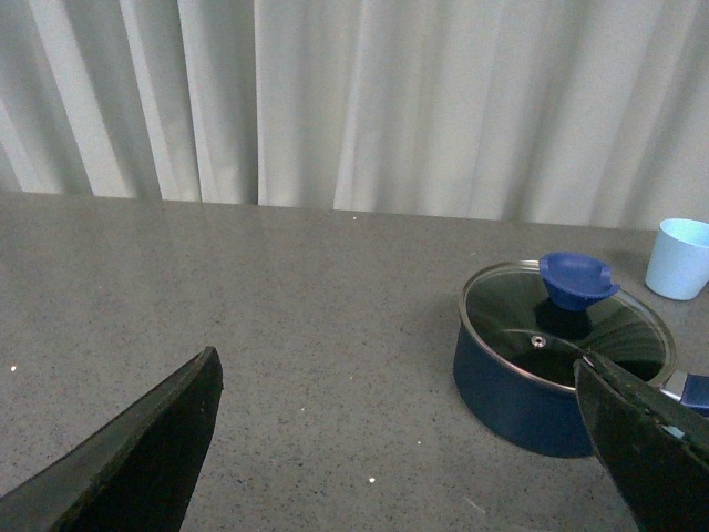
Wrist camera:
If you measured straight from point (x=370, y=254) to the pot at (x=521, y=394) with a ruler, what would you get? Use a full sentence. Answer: A straight line from point (x=370, y=254) to the pot at (x=521, y=394) would be 338 millimeters long.
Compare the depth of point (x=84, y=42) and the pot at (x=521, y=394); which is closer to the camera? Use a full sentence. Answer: From the camera's viewpoint, the closer of point (x=84, y=42) and the pot at (x=521, y=394) is the pot at (x=521, y=394).
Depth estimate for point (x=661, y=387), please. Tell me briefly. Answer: Looking through the camera, point (x=661, y=387) is about 316 millimeters away.
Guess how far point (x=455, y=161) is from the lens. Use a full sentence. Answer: Relative to the camera, point (x=455, y=161) sits at a depth of 681 millimeters.
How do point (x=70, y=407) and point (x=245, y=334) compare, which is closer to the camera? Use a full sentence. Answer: Checking point (x=70, y=407) against point (x=245, y=334), the one with less depth is point (x=70, y=407).
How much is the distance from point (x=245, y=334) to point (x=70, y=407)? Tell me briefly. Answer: The estimated distance from point (x=70, y=407) to point (x=245, y=334) is 169 millimeters.
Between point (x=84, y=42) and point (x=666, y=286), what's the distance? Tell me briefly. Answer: Between point (x=84, y=42) and point (x=666, y=286), the distance is 863 millimeters.
